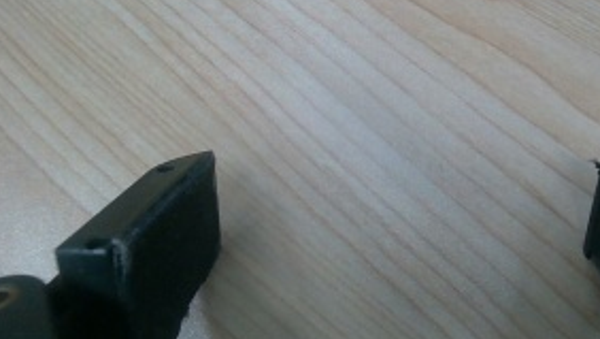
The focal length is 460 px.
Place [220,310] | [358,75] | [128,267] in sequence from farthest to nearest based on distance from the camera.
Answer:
1. [358,75]
2. [220,310]
3. [128,267]

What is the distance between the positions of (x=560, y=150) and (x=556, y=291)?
35 millimetres

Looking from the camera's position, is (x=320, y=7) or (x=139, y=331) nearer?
(x=139, y=331)

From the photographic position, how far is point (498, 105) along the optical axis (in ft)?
0.37

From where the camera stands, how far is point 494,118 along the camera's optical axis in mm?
112

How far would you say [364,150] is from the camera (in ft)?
0.37

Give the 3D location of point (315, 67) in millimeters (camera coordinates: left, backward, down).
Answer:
(-5, -125, -28)

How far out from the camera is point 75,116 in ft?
0.41

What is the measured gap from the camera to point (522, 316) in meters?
0.09

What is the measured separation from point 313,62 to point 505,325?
8.0cm

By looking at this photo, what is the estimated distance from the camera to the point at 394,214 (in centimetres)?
10.5

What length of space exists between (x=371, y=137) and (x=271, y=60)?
1.42 inches

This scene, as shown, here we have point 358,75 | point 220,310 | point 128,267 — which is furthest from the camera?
point 358,75

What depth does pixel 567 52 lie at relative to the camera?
0.389ft

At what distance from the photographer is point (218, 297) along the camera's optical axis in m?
0.10

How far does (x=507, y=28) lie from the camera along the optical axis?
12.4 cm

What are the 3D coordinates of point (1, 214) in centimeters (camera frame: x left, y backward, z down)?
(6.8, -11.6, 1.0)

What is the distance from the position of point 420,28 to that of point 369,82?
2.4cm

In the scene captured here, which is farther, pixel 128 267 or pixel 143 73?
pixel 143 73

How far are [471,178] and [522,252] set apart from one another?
20 millimetres

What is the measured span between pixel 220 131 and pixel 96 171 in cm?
3.1

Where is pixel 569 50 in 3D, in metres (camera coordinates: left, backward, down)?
(-0.074, -0.119, -0.033)
